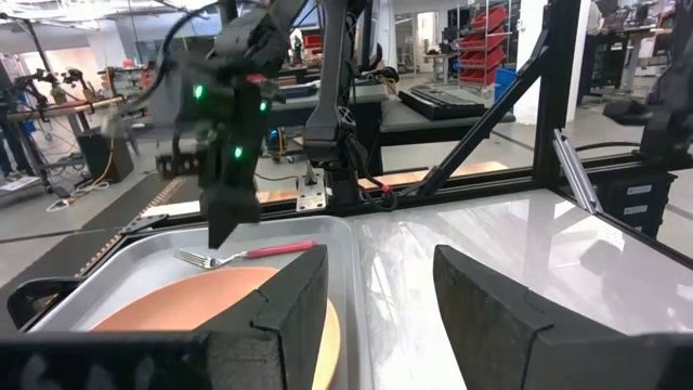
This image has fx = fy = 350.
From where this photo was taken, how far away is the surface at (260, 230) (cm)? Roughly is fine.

56 cm

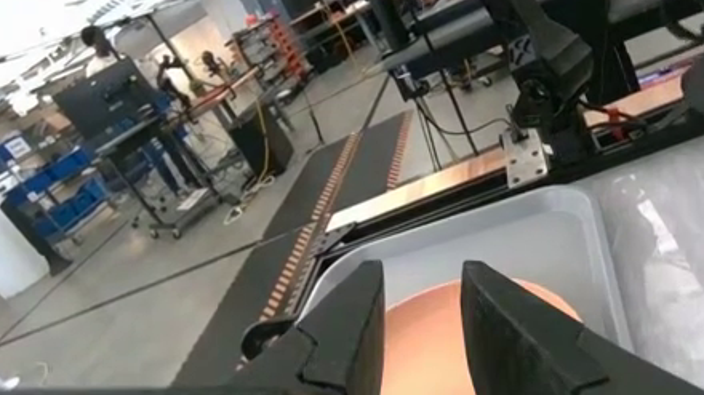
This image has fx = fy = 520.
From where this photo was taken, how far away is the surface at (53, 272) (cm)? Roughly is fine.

534 cm

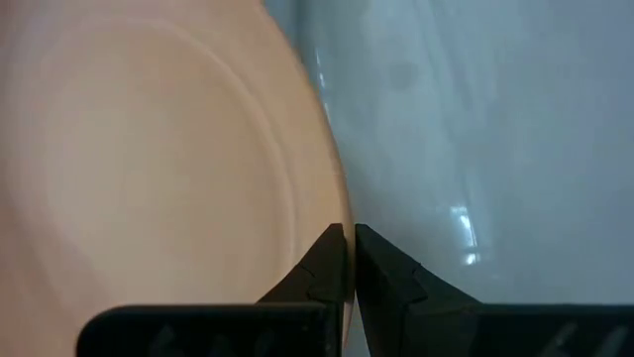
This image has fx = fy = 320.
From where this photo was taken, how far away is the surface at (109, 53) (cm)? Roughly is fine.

15 cm

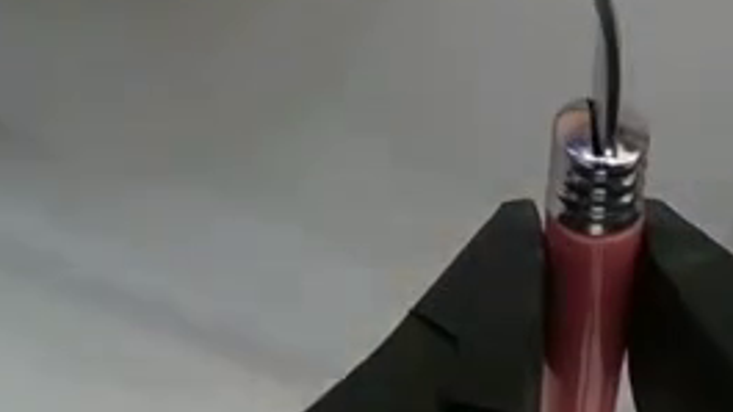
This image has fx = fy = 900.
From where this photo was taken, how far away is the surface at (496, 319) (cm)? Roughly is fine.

7 cm

